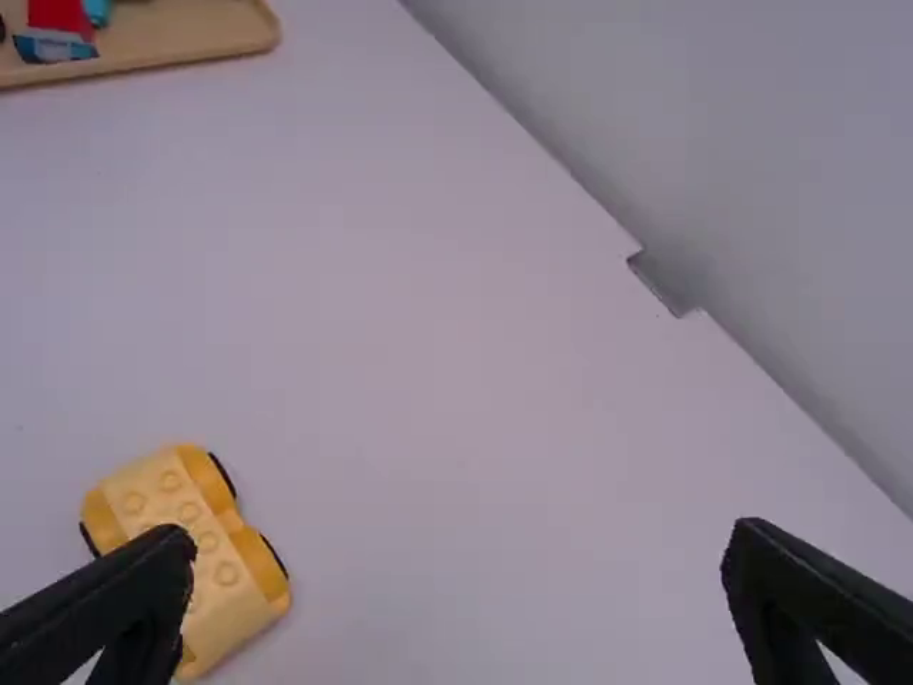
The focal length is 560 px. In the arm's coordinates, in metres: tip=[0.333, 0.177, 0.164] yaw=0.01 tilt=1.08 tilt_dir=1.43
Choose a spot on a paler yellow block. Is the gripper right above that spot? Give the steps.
Paler yellow block: pixel (179, 485)
Spot straight below the gripper: (346, 670)
Offset right in the image ≈ -0.083 m
Offset up in the image ≈ 0.066 m
Image right, in the arm's axes = (cos(yaw), sin(yaw)) = (cos(0.01), sin(0.01)) = (1.000, 0.010)
Image up, in the arm's axes = (-sin(yaw), cos(yaw)) = (-0.010, 1.000)
Move = offset right × image right + offset up × image up = -0.083 × (1.000, 0.010) + 0.066 × (-0.010, 1.000) = (-0.084, 0.065) m
Goal = tip + move = (0.333, 0.177) + (-0.084, 0.065) = (0.249, 0.242) m
Length of the move = √((-0.084)² + 0.065²) = 0.106 m
Lined up (within 0.02 m)? 0.106 ≥ 0.02, so no
